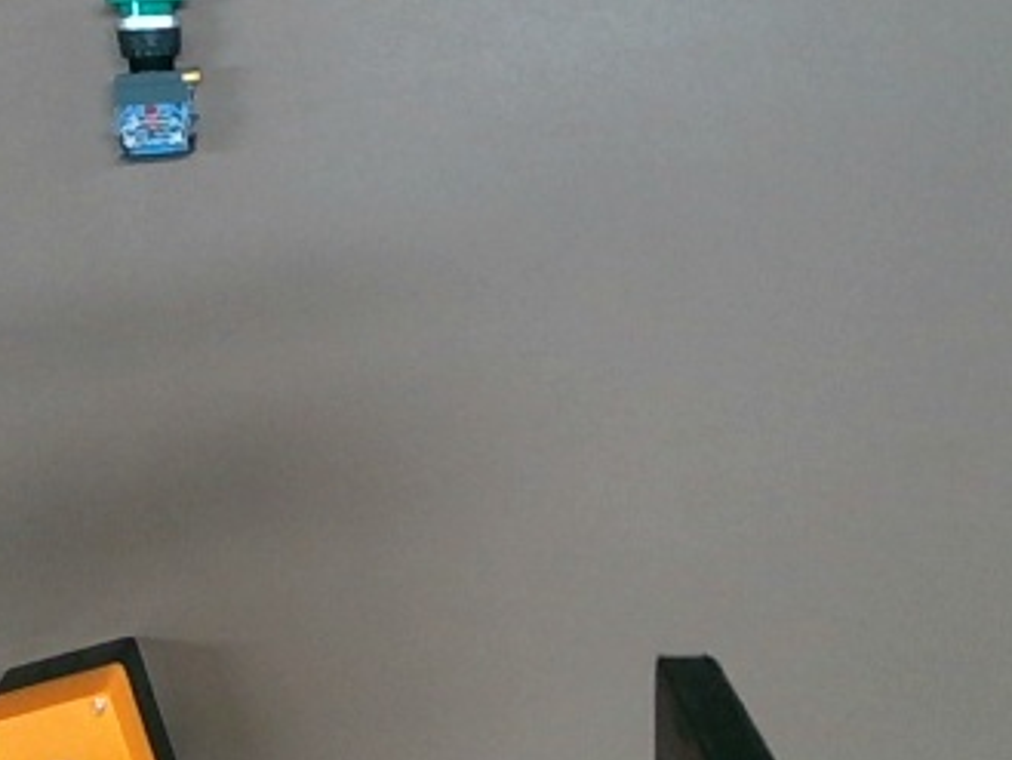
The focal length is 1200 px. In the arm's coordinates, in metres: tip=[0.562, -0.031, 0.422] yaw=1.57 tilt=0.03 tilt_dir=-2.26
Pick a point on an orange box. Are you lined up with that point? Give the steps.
Orange box: pixel (66, 743)
Spot straight below the gripper: (379, 287)
Gap right in the picture ≈ -0.147 m
Gap up in the picture ≈ -0.205 m
Picture right, in the arm's axes = (cos(yaw), sin(yaw)) = (cos(1.57), sin(1.57)) = (0.001, 1.000)
Picture up, in the arm's axes = (-sin(yaw), cos(yaw)) = (-1.000, 0.001)
Move = gap right × picture right + gap up × picture up = -0.147 × (0.001, 1.000) + (-0.205) × (-1.000, 0.001) = (0.205, -0.147) m
New position = tip + move = (0.562, -0.031) + (0.205, -0.147) = (0.767, -0.178) m
Length of the move = √(0.205² + (-0.147)²) = 0.252 m
Lined up (within 0.02 m)? 0.252 ≥ 0.02, so no
